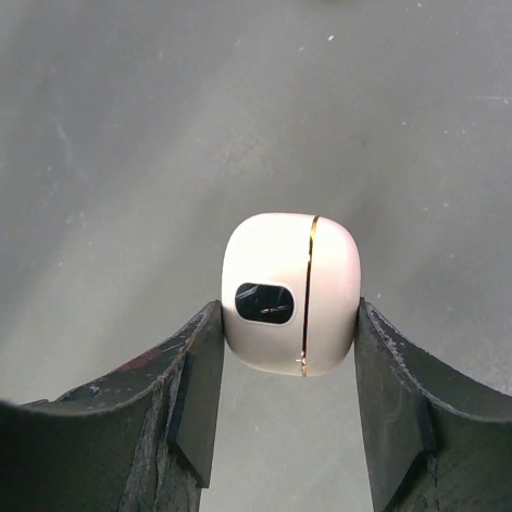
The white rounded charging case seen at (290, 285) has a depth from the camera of 13 cm.
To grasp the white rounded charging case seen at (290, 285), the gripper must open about 4 cm.
